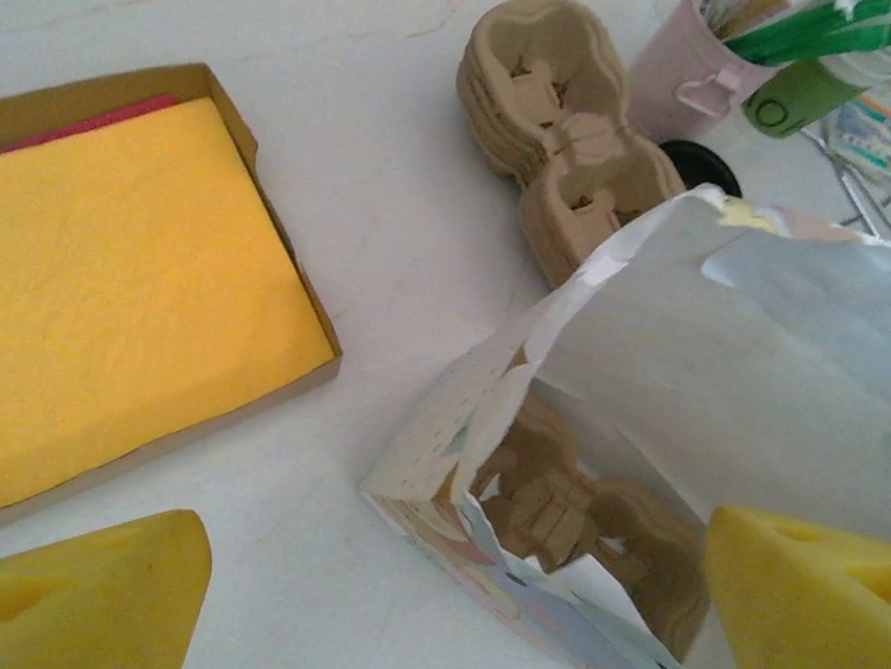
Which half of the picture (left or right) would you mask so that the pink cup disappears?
right
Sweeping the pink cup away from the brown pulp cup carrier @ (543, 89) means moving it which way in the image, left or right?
right
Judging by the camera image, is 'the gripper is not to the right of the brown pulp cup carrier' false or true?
true
